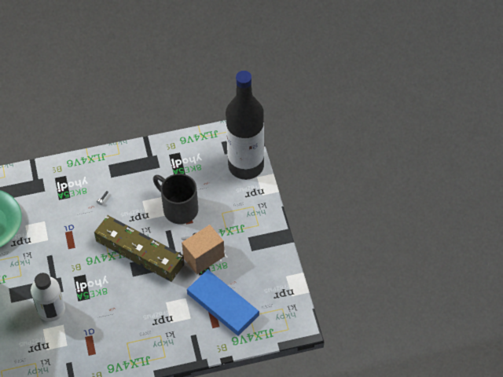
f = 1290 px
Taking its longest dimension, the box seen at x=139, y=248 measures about 0.2 m.
